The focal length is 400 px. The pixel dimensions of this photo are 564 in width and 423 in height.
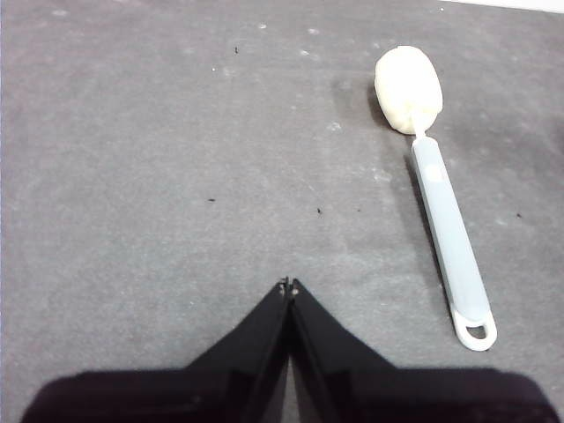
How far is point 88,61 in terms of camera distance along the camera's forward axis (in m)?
0.384

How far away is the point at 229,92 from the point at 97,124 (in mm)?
119

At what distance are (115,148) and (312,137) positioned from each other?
0.152 metres

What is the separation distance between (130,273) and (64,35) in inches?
13.18

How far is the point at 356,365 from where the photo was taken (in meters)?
0.079

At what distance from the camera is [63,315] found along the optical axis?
19.3 cm

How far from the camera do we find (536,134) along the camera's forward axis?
0.374m

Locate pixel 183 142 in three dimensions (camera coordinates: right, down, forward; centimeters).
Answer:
(-8.0, -5.3, 30.6)

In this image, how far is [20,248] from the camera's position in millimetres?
219

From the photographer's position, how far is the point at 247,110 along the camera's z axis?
350 mm

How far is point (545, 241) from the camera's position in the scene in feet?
0.882

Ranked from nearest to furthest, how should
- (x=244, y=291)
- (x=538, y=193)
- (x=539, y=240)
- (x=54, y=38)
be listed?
(x=244, y=291)
(x=539, y=240)
(x=538, y=193)
(x=54, y=38)

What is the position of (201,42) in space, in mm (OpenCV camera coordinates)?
(-96, -187, 443)

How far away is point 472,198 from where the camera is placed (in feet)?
0.966

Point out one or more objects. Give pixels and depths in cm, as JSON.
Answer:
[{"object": "brush", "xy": [446, 220], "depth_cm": 24.6}]

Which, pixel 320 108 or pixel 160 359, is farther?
pixel 320 108

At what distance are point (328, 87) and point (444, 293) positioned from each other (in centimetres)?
24.6

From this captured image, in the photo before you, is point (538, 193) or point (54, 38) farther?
point (54, 38)
